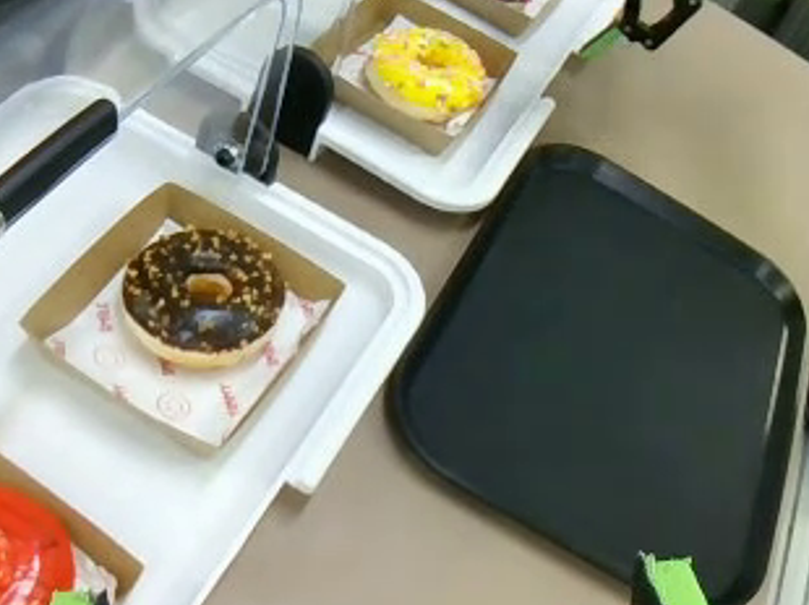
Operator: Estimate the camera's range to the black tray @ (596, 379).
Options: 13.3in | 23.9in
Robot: 23.9in
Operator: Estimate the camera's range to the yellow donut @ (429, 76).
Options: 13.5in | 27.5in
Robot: 27.5in
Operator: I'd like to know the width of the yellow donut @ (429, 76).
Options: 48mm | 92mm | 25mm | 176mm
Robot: 92mm
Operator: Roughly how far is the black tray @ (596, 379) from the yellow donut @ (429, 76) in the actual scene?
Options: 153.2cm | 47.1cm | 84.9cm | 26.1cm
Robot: 26.1cm
